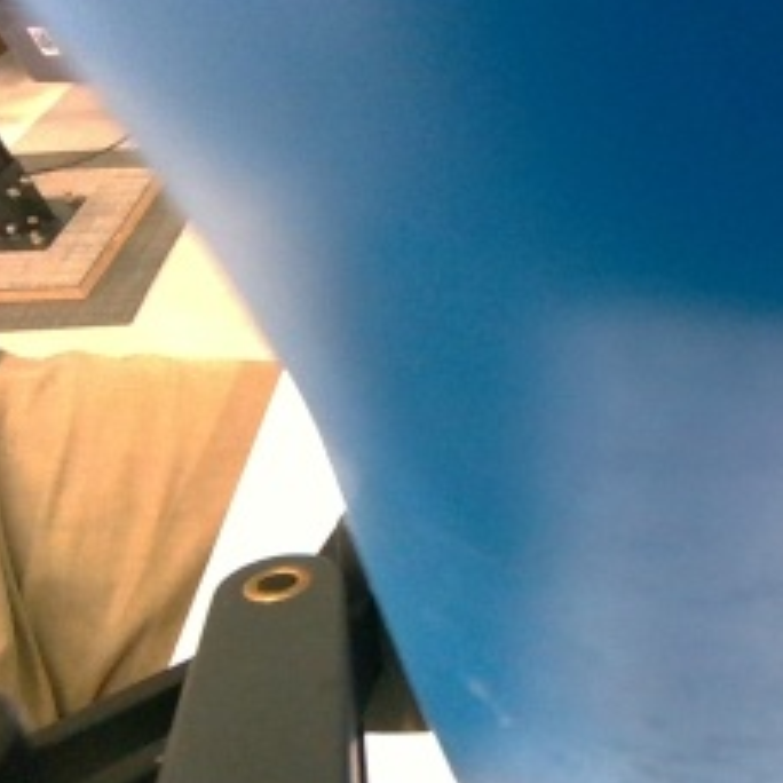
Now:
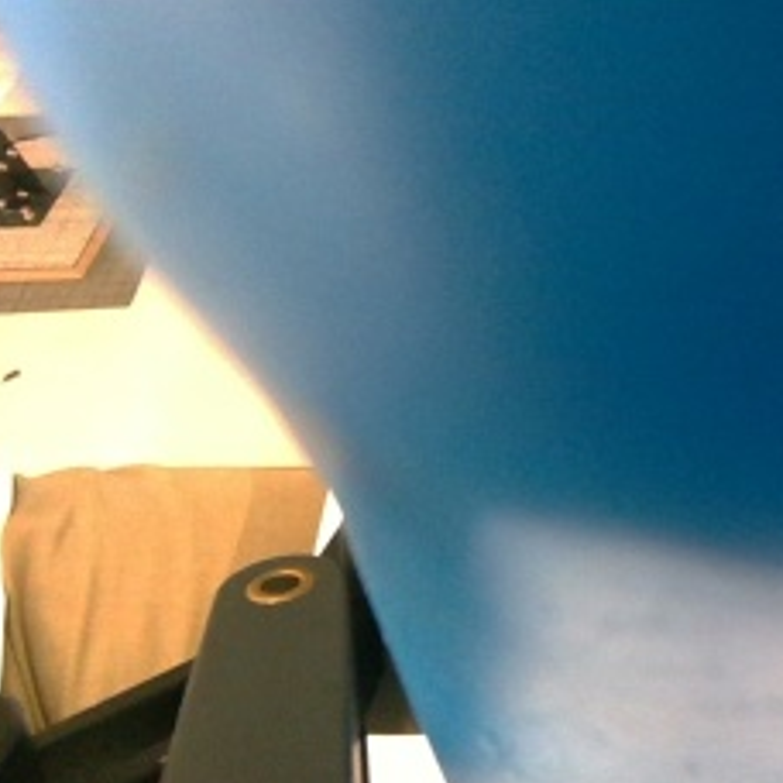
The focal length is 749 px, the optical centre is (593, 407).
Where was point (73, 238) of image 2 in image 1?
[80, 260]
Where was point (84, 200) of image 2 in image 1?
[91, 227]
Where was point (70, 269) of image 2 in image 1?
[74, 289]
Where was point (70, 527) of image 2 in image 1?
[51, 383]
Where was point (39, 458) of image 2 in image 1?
hidden
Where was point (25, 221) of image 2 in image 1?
[33, 245]
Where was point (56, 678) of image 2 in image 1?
[26, 521]
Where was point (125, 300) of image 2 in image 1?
[128, 317]
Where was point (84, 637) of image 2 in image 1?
[57, 484]
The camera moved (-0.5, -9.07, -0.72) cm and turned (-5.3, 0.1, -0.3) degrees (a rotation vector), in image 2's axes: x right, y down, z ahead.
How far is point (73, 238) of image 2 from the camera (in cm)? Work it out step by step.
Same point in image 1: (80, 260)
Lens distortion: small
Corrected for the turn = (80, 260) rotated by (5.3, -0.1, 0.3) degrees = (67, 183)
Parallax in y = 183 - 238 = -55 px
Pixels from centre = 183 - 407 = -224 px
Depth = (focal length * move down - pixels from centre * move ahead) / parallax = (749 * (-9.07) - (-224) * (-0.72)) / (-55) = (-6793.43 - 161.28) / (-55) = -6954.71 / (-55) = 126.4 cm
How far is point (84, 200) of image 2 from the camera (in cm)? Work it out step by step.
Same point in image 1: (91, 227)
Lens distortion: small
Corrected for the turn = (91, 227) rotated by (5.3, -0.1, 0.3) degrees = (76, 149)
Parallax in y = 149 - 200 = -51 px
Pixels from centre = 149 - 407 = -258 px
Depth = (focal length * move down - pixels from centre * move ahead) / parallax = (749 * (-9.07) - (-258) * (-0.72)) / (-51) = (-6793.43 - 185.76) / (-51) = -6979.19 / (-51) = 136.8 cm
